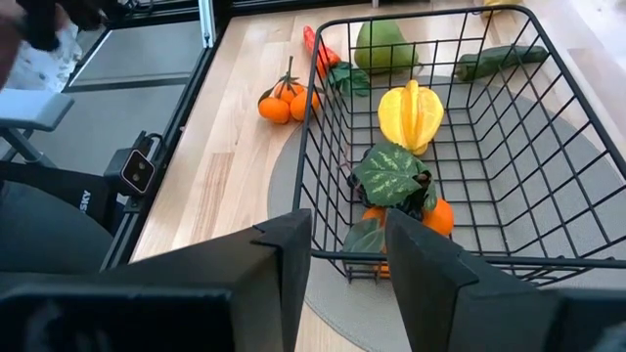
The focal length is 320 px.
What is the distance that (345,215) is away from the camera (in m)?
0.338

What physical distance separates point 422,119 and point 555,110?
0.675 ft

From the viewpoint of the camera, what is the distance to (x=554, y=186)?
0.322 metres

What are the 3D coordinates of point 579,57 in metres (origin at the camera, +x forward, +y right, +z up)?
(0.446, 0.375, 0.164)

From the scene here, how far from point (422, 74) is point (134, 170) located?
406mm

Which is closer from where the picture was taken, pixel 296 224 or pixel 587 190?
pixel 296 224

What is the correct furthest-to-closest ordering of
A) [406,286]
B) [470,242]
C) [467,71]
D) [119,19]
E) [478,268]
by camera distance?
[119,19] > [467,71] > [470,242] > [406,286] > [478,268]

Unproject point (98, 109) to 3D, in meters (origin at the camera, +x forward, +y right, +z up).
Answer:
(1.781, -1.215, 0.363)

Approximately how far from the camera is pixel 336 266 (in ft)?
0.914

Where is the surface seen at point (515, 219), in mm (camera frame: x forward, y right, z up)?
(292, 187, -43)

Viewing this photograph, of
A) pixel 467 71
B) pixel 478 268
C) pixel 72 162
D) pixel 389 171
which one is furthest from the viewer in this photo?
pixel 72 162

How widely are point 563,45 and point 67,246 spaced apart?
864 millimetres

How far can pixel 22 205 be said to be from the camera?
0.578m

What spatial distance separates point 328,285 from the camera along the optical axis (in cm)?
29.6

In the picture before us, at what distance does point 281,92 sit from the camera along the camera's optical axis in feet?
1.384

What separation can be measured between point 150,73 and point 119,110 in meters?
0.319

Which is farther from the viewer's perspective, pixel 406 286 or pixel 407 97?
pixel 407 97

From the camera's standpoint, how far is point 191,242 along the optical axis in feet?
1.147

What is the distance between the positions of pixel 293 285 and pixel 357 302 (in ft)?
0.761

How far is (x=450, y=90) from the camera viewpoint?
16.30 inches

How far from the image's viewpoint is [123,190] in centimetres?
37.9

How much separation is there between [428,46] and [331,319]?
0.427 m

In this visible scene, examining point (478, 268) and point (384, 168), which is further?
point (384, 168)
